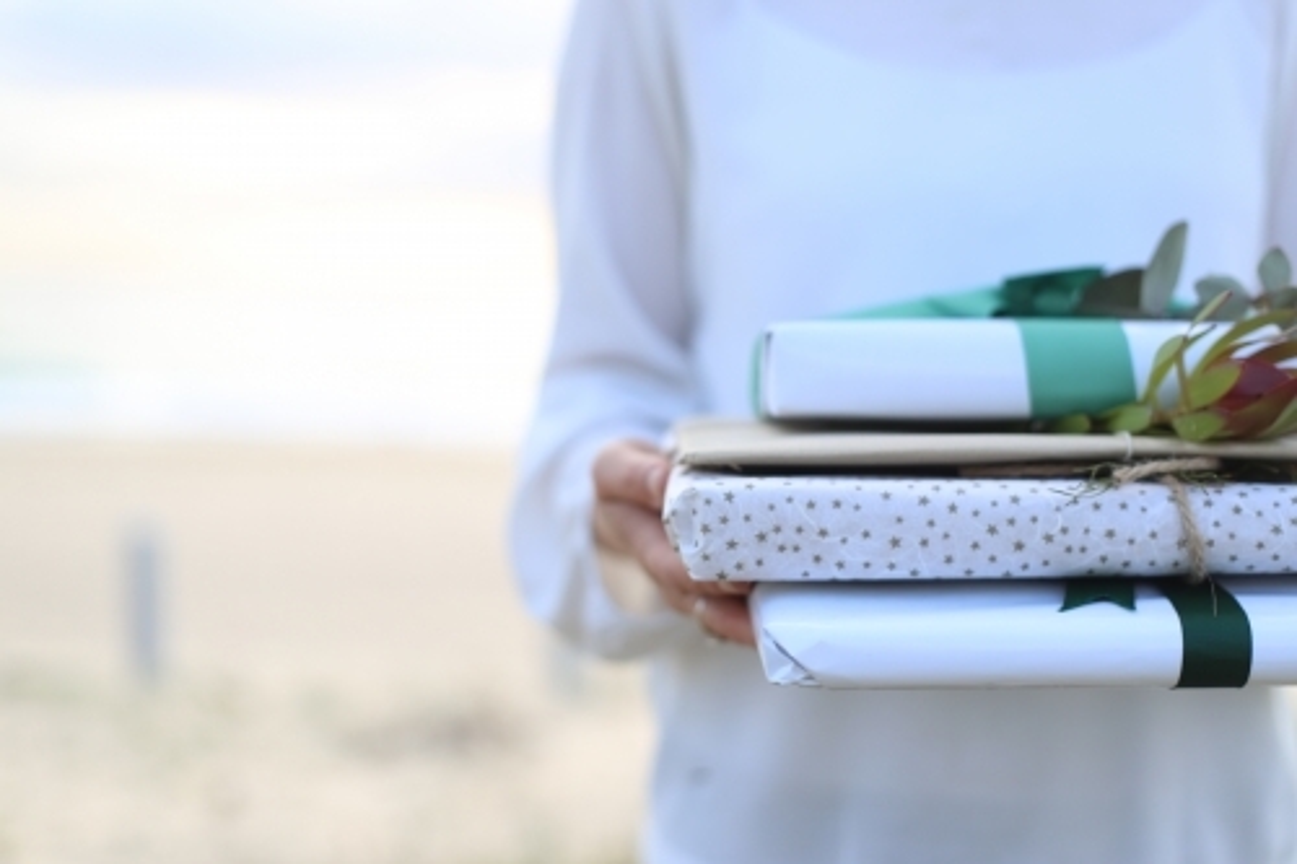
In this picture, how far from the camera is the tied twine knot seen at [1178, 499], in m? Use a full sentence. The range from the camera to the tied twine knot seen at [1178, 499] is 0.926 m.
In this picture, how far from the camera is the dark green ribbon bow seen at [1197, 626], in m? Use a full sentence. The range from the camera to the dark green ribbon bow seen at [1197, 626] is 0.900 m.
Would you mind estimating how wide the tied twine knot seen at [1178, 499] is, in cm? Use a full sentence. The estimated width of the tied twine knot seen at [1178, 499] is 4.6 cm.
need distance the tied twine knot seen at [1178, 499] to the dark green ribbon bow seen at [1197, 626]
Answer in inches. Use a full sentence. distance from the tied twine knot seen at [1178, 499] to the dark green ribbon bow seen at [1197, 626] is roughly 2.3 in
